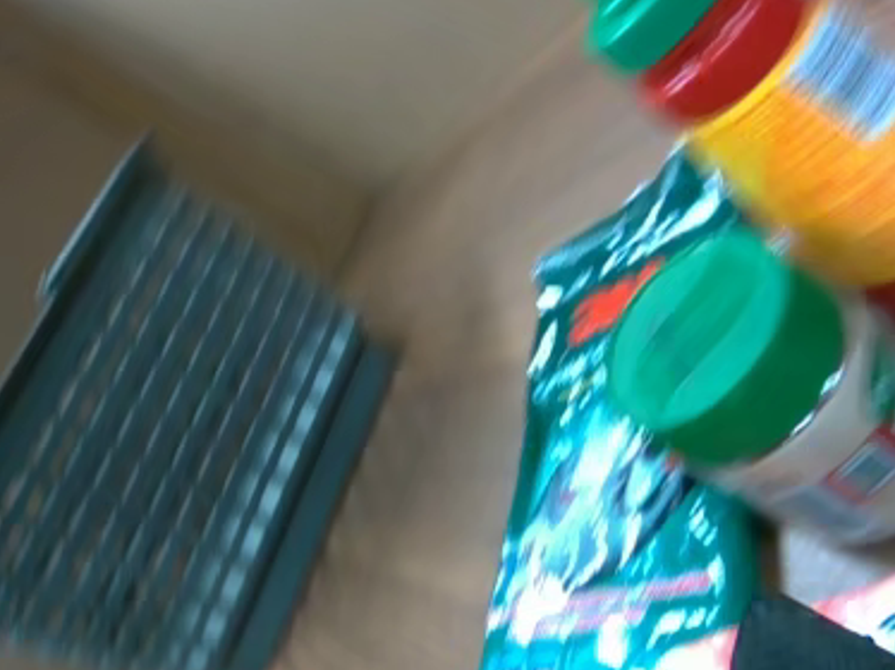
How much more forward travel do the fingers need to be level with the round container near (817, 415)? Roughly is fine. approximately 10 centimeters
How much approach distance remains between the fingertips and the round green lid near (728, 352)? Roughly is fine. approximately 11 centimeters
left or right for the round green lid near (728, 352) right
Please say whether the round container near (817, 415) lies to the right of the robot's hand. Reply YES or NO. YES
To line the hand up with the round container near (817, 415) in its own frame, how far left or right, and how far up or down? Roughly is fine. 12 centimeters to the right; 3 centimeters down
